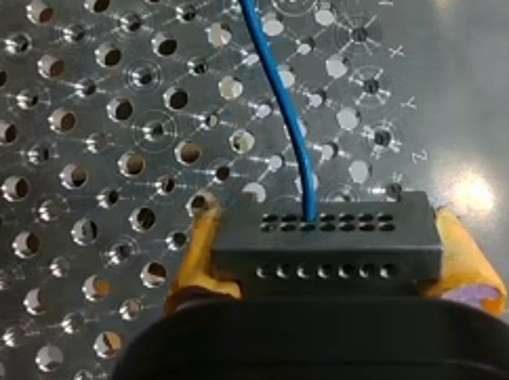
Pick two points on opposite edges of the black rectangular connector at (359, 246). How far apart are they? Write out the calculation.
True size ≈ 4.0 cm
Opposite edges: (212, 261), (439, 239)
Size in pixels = √((439 - 212)² + (261 - 239)²) = 228 px
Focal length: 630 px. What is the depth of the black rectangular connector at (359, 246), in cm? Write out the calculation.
Depth = focal length × true size / size in pixels = 630 × 4.0 / 228 = 11.1 cm
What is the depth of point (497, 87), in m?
0.24
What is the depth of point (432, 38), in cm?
23.7
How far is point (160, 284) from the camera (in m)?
0.22
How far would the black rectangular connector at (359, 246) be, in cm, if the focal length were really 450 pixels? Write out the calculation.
Depth = focal length × true size / size in pixels = 450 × 4.0 / 228 = 7.9 cm
